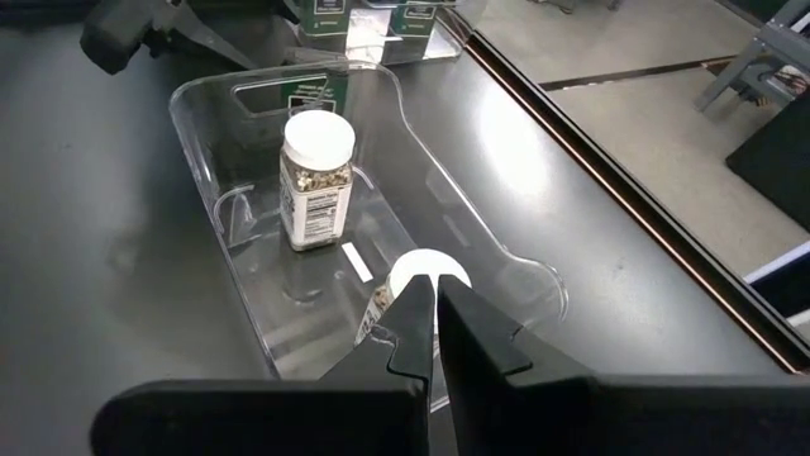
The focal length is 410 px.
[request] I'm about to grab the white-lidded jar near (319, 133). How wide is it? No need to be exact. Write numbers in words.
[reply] forty-nine millimetres
